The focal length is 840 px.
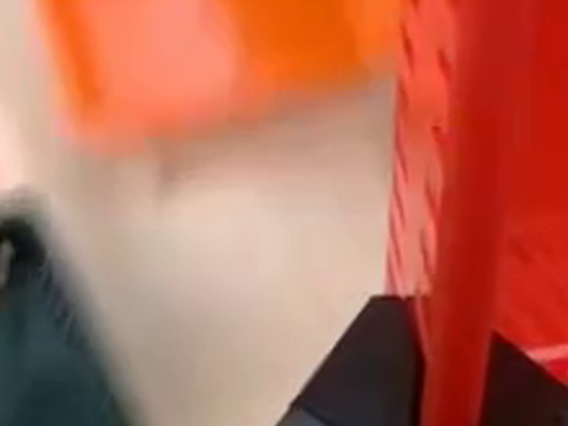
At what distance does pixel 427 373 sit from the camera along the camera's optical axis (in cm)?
7.5

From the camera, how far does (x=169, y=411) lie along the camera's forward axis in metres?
0.348

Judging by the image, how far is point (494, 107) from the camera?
6.5 cm

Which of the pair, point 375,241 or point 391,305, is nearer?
point 391,305

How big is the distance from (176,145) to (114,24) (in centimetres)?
6.2

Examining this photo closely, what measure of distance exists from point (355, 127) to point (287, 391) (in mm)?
122

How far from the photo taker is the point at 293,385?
1.172 feet

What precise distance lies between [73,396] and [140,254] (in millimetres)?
63

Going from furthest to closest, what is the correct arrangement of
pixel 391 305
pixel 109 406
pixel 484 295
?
pixel 109 406, pixel 391 305, pixel 484 295

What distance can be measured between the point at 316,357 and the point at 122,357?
0.265ft

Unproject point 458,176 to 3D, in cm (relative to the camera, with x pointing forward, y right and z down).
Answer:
(6.7, 1.4, -0.3)

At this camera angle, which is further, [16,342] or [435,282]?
[16,342]

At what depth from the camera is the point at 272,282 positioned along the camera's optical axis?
14.37 inches

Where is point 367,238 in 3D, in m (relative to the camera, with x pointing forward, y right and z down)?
(0.374, 0.038, 0.011)

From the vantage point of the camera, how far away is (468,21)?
0.063 metres

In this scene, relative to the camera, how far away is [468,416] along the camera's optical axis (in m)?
0.074

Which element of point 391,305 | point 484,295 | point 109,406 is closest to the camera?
point 484,295

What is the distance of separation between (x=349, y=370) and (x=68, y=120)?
308 mm

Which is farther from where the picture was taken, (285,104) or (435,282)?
(285,104)

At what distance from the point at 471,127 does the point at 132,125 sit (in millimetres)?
316

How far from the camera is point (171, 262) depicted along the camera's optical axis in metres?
0.361

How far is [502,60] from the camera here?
0.063 m

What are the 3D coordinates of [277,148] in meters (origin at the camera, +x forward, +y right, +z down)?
(0.377, -0.002, -0.029)
